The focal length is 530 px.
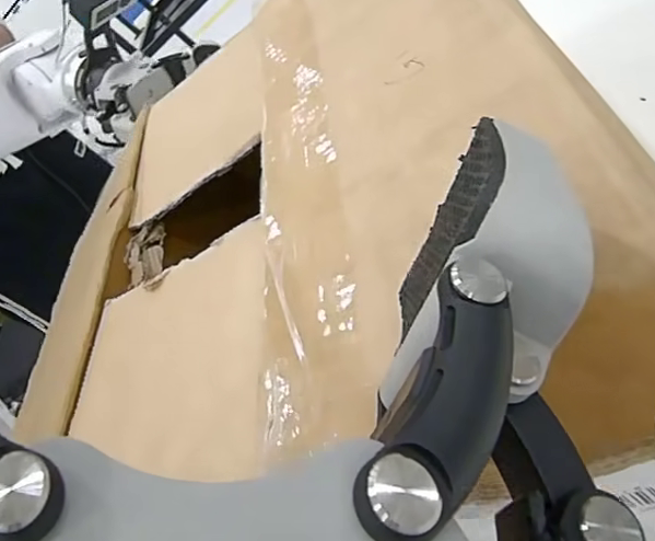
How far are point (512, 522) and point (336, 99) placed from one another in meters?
0.166

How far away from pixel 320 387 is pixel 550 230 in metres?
0.086

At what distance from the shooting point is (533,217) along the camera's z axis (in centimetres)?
9.1

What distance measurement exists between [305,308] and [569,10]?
323mm

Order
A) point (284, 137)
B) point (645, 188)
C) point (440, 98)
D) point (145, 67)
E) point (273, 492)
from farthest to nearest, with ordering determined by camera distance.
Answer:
point (145, 67) > point (284, 137) > point (440, 98) > point (645, 188) > point (273, 492)

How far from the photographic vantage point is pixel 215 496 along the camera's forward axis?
6.5 cm

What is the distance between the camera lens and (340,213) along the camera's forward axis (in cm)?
18.5

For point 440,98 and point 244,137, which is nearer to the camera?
point 440,98

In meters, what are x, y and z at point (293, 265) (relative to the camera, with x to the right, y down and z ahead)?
(-0.014, -0.001, 0.190)

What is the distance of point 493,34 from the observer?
0.177 metres

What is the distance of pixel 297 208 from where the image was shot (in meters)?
0.202

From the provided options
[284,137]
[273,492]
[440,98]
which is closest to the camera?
[273,492]

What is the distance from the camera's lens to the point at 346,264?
0.171 metres

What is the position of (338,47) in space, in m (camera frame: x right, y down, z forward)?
(0.004, -0.103, 0.239)

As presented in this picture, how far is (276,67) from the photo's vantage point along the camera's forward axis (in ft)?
0.893

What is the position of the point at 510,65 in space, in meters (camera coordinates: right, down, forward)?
(0.057, -0.063, 0.166)

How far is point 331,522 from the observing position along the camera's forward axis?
0.065 metres

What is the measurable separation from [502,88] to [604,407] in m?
0.094

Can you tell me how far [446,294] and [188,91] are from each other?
1.036 ft

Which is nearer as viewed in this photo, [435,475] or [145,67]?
[435,475]

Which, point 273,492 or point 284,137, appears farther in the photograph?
point 284,137

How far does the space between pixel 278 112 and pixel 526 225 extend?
178 mm

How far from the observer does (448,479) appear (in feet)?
0.236
